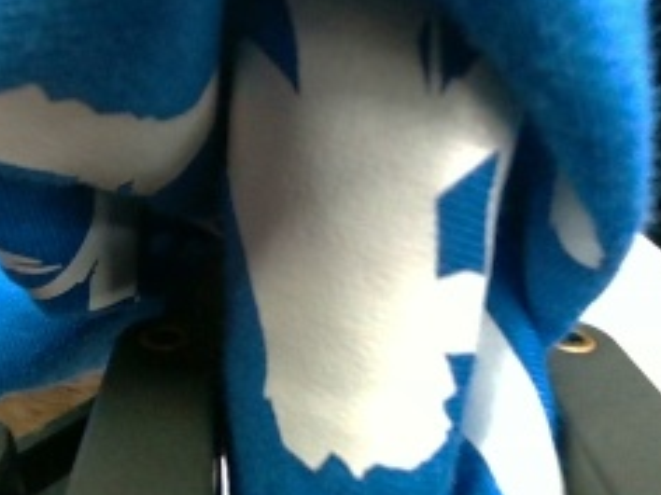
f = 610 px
**Question:** Determine the distance from the fabric at 345,247 to pixel 659,353. In cm, please.
**Answer:** Approx. 48.0 cm

**Question:** Which of pixel 659,353 or the fabric at 345,247 is the shorter distance from the camera?
**Answer:** The fabric at 345,247

**Question:** Estimate the camera's range to pixel 653,309. In cm, please.
**Answer:** Approx. 50.1 cm

